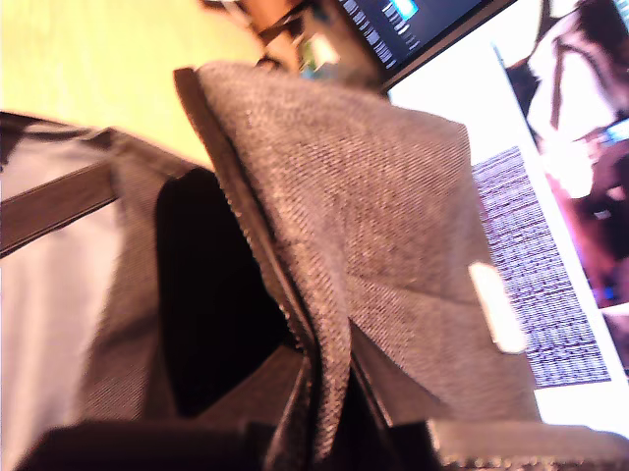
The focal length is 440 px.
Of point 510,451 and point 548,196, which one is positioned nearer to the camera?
point 510,451

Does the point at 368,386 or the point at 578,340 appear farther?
the point at 578,340

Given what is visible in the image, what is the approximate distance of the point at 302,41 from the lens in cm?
67.4

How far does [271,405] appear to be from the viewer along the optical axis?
0.270 feet

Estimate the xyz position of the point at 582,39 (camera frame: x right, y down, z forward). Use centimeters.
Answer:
(26.7, -20.3, 45.6)

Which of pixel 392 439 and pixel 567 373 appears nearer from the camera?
pixel 392 439

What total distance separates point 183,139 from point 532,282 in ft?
1.41

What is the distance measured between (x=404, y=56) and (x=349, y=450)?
0.59m

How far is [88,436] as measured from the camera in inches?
2.16

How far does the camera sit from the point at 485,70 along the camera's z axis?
20.70 inches

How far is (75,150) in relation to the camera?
0.30 metres

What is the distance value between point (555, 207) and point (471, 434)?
0.49 meters

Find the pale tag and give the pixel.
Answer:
[496,307]

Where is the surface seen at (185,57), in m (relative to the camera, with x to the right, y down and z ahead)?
(-0.170, -0.227, 0.560)

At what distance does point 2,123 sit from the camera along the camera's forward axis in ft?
0.86

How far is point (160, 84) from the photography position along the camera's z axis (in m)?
0.52

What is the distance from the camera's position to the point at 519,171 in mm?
507

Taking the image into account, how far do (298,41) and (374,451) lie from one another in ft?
2.27
